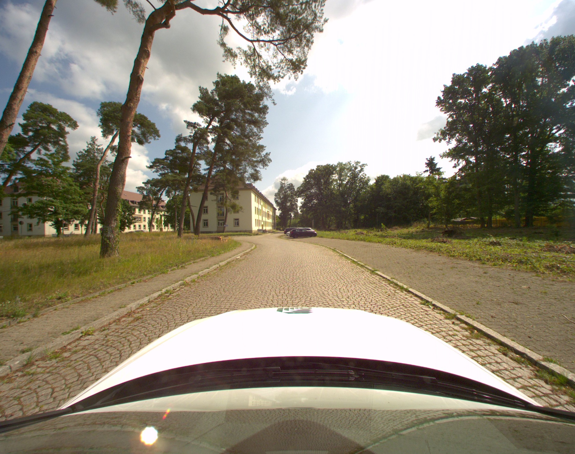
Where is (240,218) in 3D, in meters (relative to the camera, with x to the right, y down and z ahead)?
(-13.52, -1.79, 57.24)

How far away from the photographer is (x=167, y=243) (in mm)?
13572

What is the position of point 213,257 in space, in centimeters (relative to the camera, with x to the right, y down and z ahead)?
(-413, 169, 1142)

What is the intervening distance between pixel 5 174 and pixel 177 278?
42.9 metres

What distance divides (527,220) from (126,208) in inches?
3838

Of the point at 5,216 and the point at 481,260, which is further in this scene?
the point at 5,216

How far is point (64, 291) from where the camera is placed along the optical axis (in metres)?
4.59

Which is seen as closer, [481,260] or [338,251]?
[481,260]

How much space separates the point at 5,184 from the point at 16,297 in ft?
136

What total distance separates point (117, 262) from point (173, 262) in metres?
1.85

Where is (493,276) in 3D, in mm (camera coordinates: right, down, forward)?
(5701, 1417, 6062)

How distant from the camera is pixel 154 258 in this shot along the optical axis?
8.60m

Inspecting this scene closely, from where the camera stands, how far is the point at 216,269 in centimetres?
847

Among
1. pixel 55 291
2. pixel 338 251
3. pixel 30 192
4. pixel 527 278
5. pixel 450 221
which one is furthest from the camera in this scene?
pixel 450 221

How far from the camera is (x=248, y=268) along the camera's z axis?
8313 millimetres

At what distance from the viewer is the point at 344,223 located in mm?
78508

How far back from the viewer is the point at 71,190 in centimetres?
3311

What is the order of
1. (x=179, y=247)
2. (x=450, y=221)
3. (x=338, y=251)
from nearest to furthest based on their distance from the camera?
1. (x=179, y=247)
2. (x=338, y=251)
3. (x=450, y=221)

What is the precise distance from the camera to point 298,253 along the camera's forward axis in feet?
41.7

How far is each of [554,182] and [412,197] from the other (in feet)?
99.9

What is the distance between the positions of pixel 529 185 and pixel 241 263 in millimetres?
43658

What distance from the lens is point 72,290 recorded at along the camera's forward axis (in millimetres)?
4787

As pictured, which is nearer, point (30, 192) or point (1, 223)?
point (30, 192)
